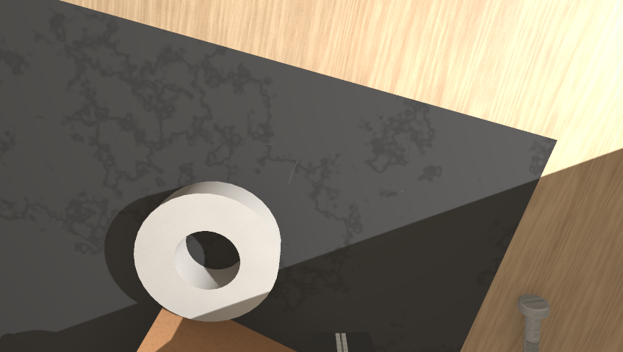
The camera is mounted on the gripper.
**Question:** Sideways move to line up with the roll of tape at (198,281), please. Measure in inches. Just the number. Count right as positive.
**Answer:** -2.7

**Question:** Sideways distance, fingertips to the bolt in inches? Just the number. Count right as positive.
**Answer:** 4.5

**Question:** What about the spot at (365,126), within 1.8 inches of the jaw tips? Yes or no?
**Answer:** no

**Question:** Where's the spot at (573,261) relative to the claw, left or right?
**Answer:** right

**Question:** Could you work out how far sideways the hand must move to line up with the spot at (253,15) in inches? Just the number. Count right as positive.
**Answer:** -1.5

